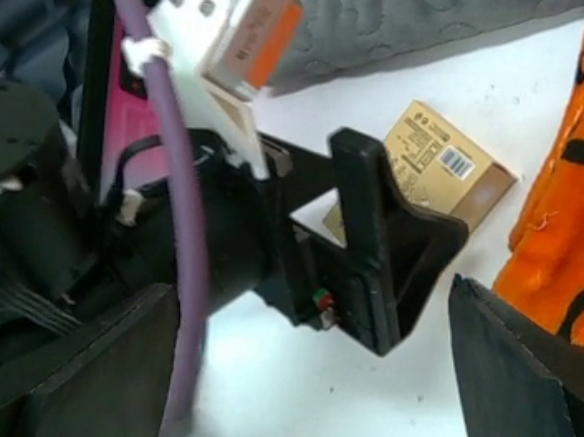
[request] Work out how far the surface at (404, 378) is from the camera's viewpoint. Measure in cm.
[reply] 35.9 cm.
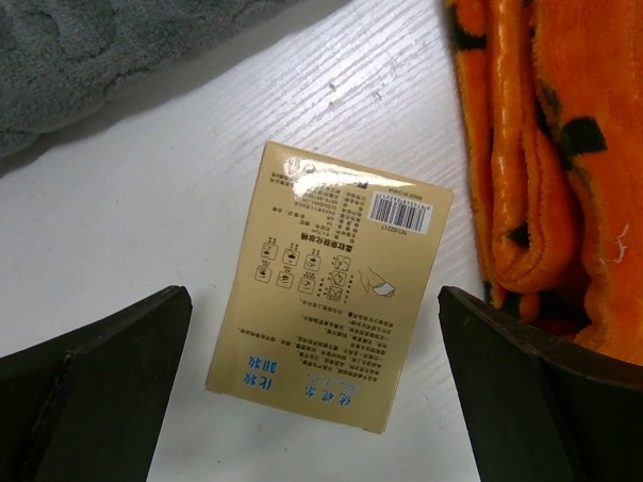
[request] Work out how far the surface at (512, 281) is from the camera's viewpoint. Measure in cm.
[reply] 14.8 cm.
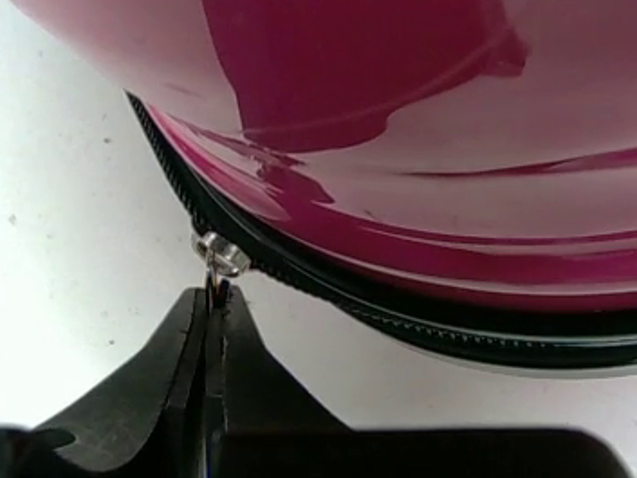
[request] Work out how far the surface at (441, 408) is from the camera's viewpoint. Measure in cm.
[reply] 22.0 cm.
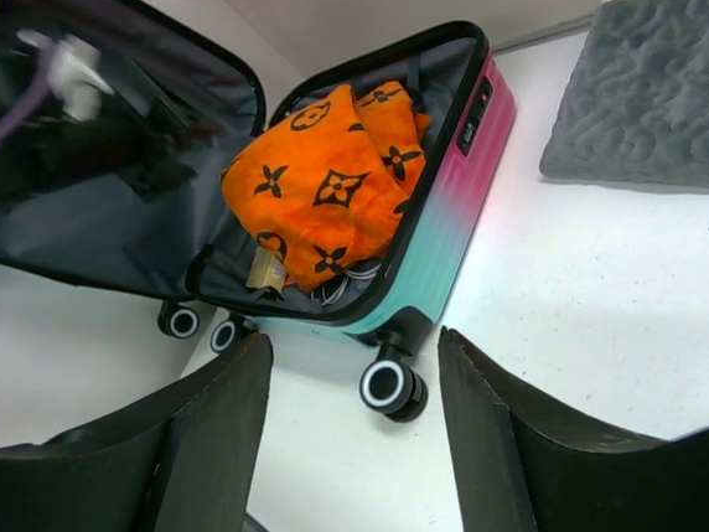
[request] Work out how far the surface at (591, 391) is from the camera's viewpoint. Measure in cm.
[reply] 38.7 cm.
